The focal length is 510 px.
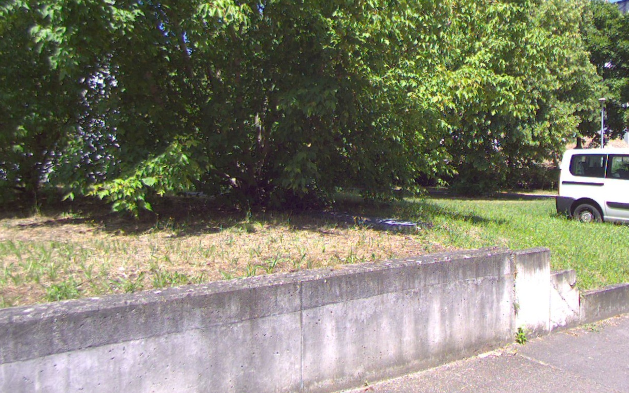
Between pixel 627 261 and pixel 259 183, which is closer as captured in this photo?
pixel 627 261

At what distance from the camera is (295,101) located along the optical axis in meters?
5.78

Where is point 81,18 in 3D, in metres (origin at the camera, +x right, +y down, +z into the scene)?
(-2.12, -1.56, 4.64)

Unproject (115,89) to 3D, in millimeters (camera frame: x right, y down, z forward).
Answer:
(-2050, -1064, 5298)

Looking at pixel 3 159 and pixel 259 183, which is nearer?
pixel 3 159

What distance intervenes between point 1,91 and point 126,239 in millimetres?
2774

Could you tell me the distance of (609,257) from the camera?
6.87m

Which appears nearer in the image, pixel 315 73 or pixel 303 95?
pixel 303 95

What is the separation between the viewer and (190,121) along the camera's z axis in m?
8.84

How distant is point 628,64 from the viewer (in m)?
24.9

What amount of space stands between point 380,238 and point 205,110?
2663mm

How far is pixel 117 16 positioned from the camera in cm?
470

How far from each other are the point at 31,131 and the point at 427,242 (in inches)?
213

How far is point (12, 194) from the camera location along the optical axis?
7.86 meters

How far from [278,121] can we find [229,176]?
229 cm

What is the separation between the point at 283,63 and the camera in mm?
6372

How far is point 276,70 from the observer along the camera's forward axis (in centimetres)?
708

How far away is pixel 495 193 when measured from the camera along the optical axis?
2166 cm

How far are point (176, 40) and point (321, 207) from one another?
3375mm

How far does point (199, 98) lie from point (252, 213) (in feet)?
5.13

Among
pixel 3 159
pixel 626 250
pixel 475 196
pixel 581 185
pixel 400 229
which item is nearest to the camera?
pixel 400 229

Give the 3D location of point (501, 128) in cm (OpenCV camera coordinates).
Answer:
(716, -251, 1916)

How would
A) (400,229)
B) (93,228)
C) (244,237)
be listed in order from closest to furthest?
1. (244,237)
2. (93,228)
3. (400,229)
